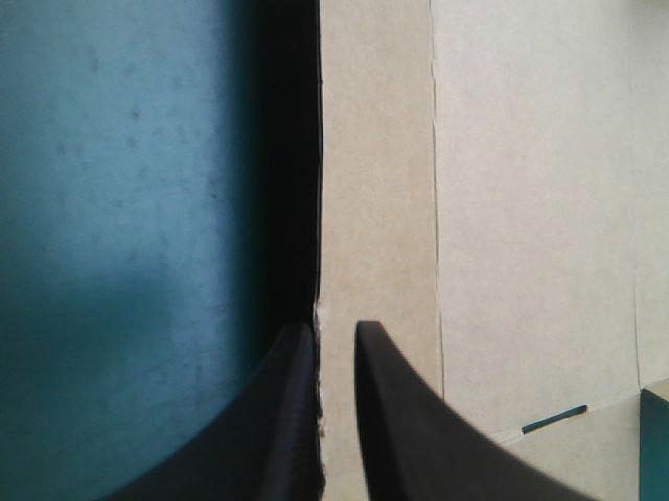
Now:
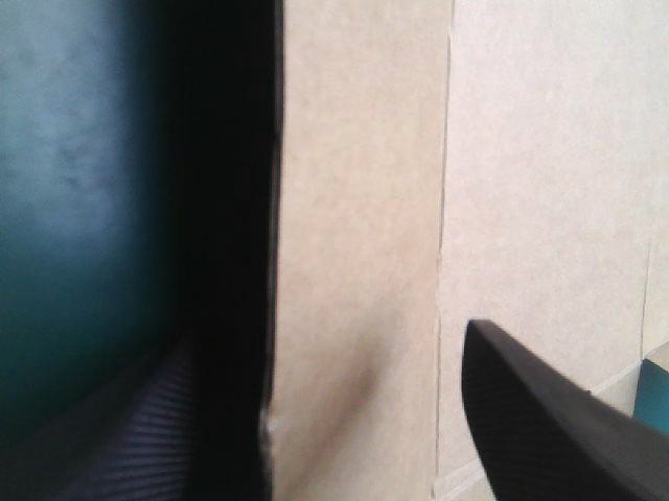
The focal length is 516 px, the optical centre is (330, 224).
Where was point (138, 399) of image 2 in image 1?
on the gripper
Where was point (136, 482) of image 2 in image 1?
on the gripper
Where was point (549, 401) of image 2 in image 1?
on the gripper
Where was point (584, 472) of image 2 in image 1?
on the gripper
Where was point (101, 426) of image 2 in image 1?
on the gripper
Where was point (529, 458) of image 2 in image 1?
on the gripper
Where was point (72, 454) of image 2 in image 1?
on the gripper
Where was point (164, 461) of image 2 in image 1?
on the gripper
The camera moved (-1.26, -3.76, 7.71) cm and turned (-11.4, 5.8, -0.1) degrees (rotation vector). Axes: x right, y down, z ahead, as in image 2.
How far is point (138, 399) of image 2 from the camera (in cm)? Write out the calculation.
In image 1: it moves with the camera, so can't triangulate
Estimated depth ≈ 8.5 cm
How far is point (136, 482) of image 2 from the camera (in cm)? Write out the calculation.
In image 1: it moves with the camera, so can't triangulate
Estimated depth ≈ 8.2 cm
